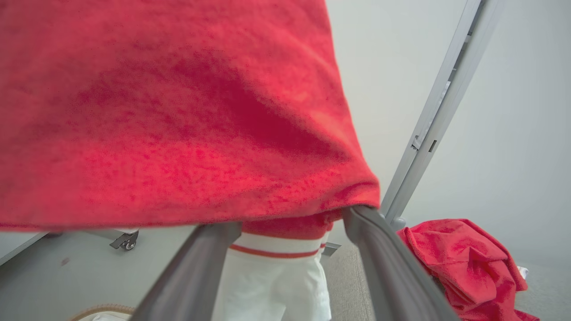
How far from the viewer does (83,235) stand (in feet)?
2.243

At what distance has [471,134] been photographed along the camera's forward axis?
56.7 centimetres

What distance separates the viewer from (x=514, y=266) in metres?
0.277

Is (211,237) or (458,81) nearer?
(211,237)

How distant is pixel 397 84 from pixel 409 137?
0.150 m

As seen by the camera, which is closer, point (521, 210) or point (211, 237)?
point (211, 237)

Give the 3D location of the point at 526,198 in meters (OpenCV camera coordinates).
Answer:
(0.714, 0.112, 0.612)

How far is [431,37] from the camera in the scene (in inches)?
19.60

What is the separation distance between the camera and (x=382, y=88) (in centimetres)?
55.3

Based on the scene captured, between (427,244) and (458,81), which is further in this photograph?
(458,81)

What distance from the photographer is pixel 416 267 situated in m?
0.061

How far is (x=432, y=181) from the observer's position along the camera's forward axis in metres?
0.628

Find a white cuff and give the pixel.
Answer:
(272, 281)

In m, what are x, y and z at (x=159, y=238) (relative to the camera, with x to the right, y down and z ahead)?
(-0.424, 0.265, 0.730)

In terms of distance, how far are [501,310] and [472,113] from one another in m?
0.484

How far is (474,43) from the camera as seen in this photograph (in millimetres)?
490

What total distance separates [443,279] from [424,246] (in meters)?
0.045

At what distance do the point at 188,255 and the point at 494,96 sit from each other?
2.447 ft
